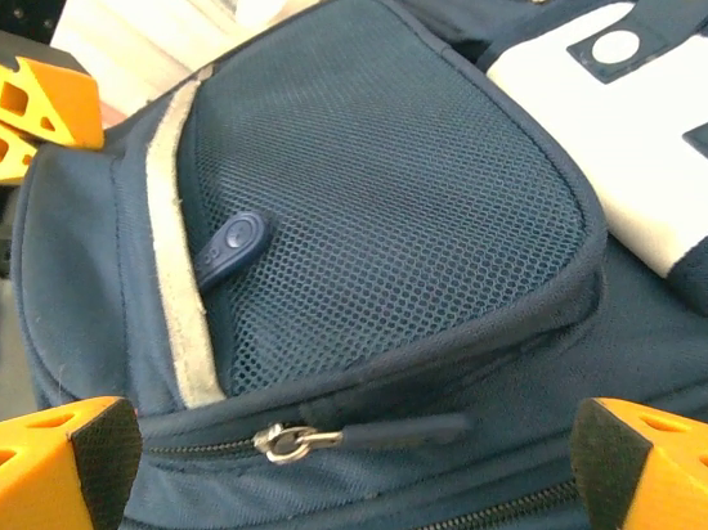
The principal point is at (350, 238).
Relative to the camera, where is the metal zip slider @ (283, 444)? Axes are x right, y down, z forward; units are cm.

[-1.5, 4.6, 11.4]

